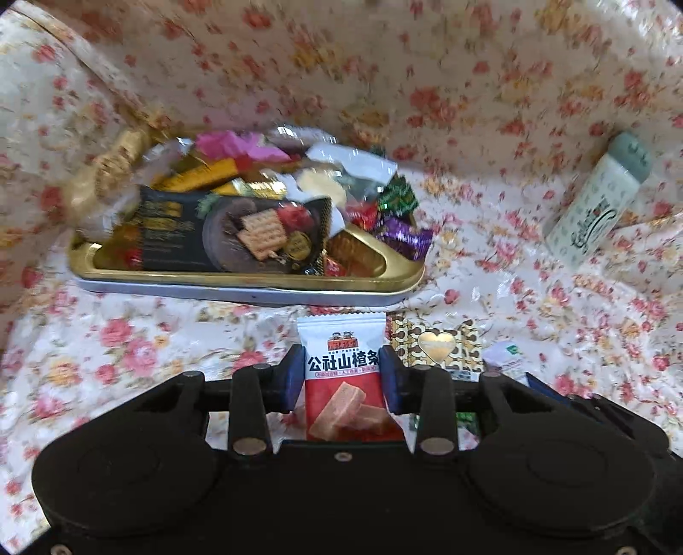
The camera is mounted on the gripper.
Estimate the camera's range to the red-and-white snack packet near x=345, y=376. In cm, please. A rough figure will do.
14cm, roughly.
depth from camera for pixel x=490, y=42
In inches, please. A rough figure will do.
About 8in from the camera.
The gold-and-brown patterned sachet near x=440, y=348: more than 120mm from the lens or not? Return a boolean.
True
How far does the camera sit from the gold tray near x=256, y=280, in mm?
The camera is 207mm from the gold tray near x=256, y=280.
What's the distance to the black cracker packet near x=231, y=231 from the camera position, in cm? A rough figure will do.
Maybe 20cm.
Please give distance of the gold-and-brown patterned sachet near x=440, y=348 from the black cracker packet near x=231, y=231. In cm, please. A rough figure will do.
Somewhere around 16cm.
